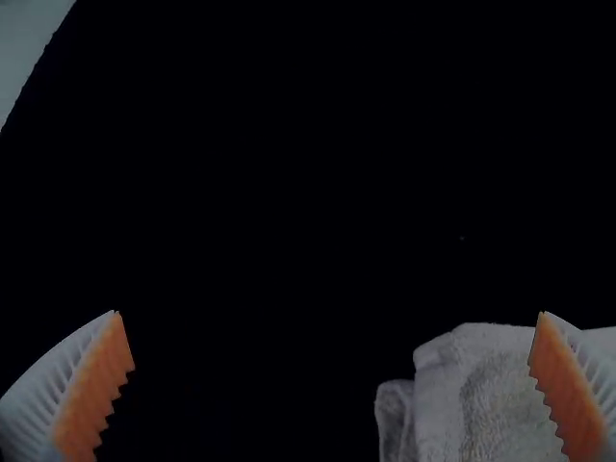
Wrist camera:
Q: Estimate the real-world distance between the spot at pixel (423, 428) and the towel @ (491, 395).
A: 3.4cm
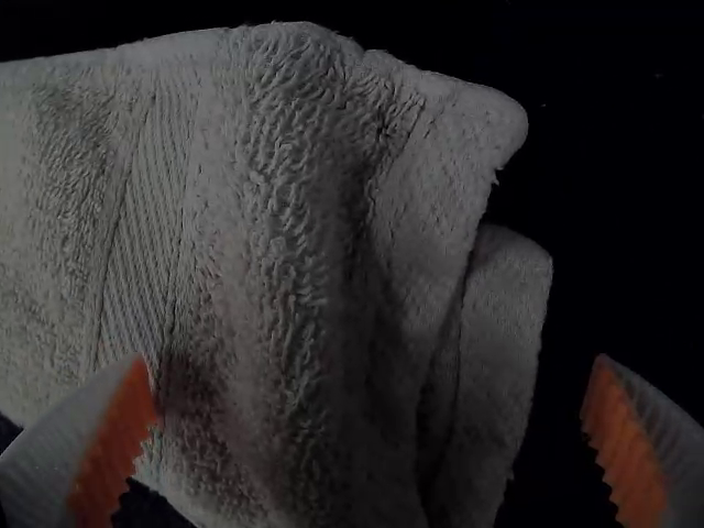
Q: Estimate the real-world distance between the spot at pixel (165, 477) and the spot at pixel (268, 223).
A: 6.4cm
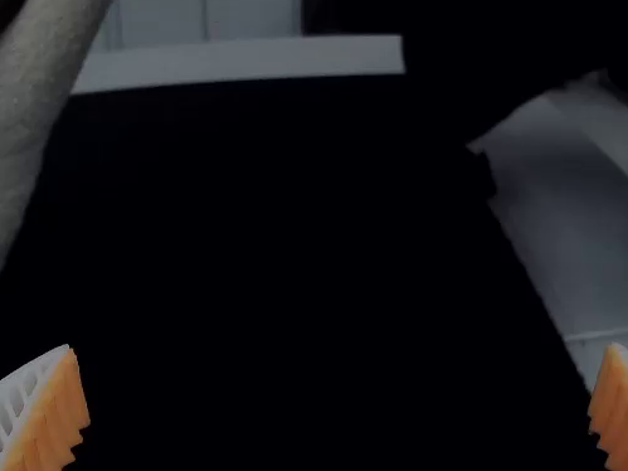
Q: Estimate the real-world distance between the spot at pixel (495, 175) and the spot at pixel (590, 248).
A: 14.8cm
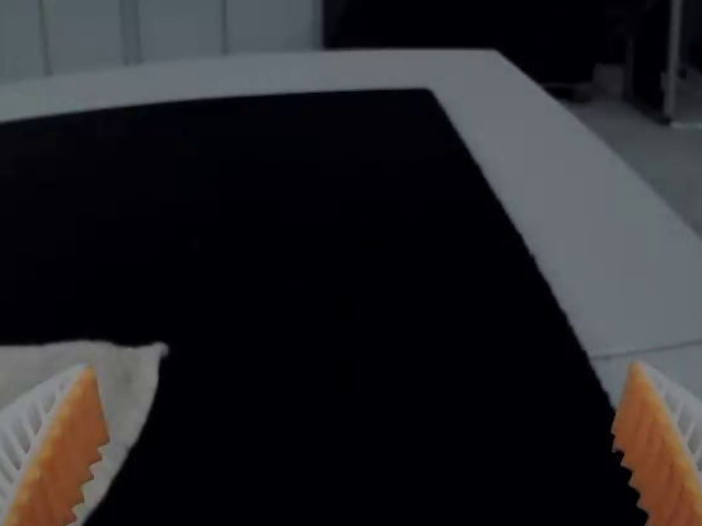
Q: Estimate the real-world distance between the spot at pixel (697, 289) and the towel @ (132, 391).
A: 43.9cm
